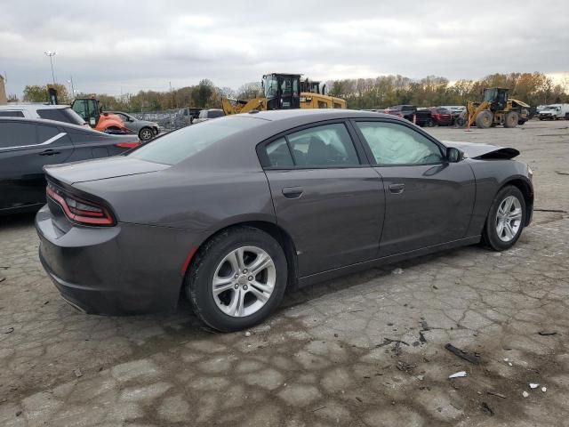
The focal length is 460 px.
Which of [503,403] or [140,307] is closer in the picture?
[503,403]

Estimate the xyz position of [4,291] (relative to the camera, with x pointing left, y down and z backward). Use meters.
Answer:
(2.42, 0.67, -3.99)

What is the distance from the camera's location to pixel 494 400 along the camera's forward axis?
243cm

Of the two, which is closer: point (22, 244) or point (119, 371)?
point (119, 371)

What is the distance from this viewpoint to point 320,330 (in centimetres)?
320

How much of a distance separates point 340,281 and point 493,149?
7.14ft

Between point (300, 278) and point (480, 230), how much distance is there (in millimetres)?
2150

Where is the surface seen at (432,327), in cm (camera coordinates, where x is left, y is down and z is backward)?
(-102, 79, -320)

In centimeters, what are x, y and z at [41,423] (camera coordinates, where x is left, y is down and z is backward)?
(121, 105, -230)

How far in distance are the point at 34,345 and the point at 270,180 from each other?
193cm

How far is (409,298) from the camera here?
3.68m

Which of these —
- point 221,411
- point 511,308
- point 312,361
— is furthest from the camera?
point 511,308

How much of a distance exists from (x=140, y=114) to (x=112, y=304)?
43.9 meters

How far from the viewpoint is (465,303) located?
356cm

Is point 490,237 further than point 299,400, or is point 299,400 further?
point 490,237

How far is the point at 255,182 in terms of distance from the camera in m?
3.13

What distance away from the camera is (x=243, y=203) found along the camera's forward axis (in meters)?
3.04

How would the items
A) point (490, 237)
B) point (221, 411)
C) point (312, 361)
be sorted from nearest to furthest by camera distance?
point (221, 411), point (312, 361), point (490, 237)

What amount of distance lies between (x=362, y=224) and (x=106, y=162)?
203 centimetres

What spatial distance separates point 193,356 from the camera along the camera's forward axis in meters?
2.90

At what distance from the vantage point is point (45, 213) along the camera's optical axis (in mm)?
3441

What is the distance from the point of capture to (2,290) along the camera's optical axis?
400 centimetres

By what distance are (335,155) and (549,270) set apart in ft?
7.61
